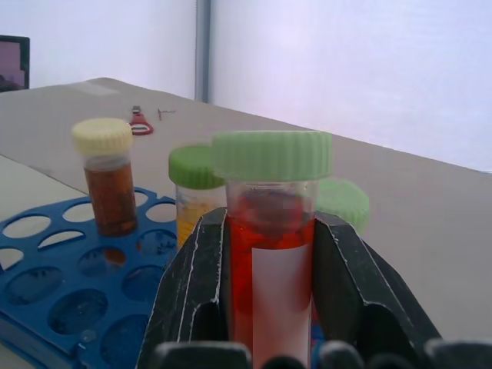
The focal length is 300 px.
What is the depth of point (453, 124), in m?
0.711
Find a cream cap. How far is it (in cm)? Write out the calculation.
Pixel: (100, 136)
Edge pixels: (73, 139), (131, 133)
Span in pixels = sqrt((131 - 73)**2 + (139 - 133)**2) = 58 px
Actual span ~ 3.2 cm
Distance from the camera = focal length * actual span / span in pixels = 300 * 3.2 / 58 = 16.6 cm
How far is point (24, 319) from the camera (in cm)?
13.8
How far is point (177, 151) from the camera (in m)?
0.161
